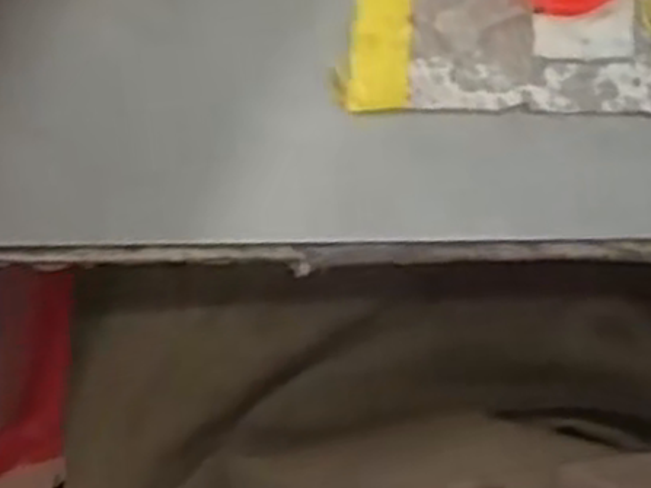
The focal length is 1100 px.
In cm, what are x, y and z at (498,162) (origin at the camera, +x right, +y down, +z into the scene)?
(4.5, -2.1, 28.1)

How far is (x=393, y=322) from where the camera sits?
0.446 m

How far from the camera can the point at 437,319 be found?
0.444m

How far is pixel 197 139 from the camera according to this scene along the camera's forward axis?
292mm

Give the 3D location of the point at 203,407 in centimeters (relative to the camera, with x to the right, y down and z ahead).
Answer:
(-5.0, 6.7, 46.7)

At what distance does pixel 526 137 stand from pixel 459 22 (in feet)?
0.112

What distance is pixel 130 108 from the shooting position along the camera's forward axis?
0.292 metres

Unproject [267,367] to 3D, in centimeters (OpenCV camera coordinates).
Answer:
(-2.3, 5.0, 45.4)

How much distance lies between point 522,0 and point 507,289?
0.623 ft

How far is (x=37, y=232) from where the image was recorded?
297mm

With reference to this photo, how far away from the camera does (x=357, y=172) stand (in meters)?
0.283

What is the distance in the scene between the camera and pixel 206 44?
11.27 inches

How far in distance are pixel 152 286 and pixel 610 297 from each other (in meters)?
0.204

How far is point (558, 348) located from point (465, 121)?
0.608ft

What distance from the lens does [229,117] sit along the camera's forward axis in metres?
0.289

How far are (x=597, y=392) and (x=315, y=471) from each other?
0.134 metres

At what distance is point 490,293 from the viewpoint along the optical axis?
44.3 cm

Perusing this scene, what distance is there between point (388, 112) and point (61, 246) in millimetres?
94
